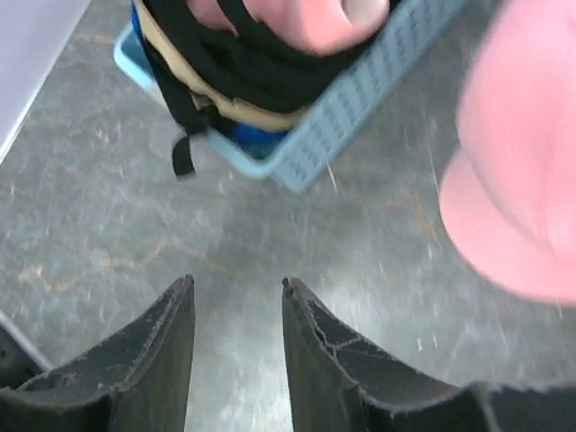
Identify the one closer to the camera: point [357, 9] or point [301, 132].

Point [357, 9]

Tell me how far into the scene point [418, 238] sits, measured from the camera.

~38.4 cm

Pick the farther one: point [374, 324] or point [50, 169].

Point [50, 169]

